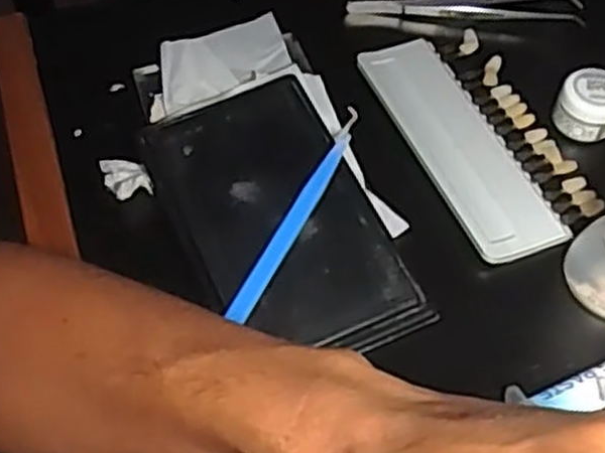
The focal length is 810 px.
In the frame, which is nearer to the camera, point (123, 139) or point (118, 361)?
point (118, 361)

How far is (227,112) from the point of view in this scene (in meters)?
0.438

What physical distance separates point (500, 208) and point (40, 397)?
0.244 meters

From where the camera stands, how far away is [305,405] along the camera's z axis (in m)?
0.248

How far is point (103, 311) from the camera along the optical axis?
29.5cm

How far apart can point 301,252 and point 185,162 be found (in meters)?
0.079

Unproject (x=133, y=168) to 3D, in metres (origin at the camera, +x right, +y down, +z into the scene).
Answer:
(-0.092, -0.031, 0.431)

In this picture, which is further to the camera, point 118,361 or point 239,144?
point 239,144

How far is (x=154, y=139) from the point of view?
1.387ft

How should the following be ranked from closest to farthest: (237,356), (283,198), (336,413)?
(336,413)
(237,356)
(283,198)

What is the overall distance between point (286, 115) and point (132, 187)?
9.2 centimetres

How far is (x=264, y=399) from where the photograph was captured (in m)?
0.252

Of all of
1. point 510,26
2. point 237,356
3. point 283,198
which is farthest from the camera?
point 510,26

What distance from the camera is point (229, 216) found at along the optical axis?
39.9cm

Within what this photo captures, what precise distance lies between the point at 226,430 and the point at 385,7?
0.326m

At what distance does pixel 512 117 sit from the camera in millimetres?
461

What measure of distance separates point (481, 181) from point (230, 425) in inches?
8.96

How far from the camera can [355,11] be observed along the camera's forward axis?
19.81 inches

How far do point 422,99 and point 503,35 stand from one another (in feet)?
0.284

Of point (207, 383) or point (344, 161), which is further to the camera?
point (344, 161)

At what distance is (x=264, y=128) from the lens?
1.407 ft

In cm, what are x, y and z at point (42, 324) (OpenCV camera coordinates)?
(-9.7, 3.7, 29.8)

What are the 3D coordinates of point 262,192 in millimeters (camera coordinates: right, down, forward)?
(-20, -17, 404)
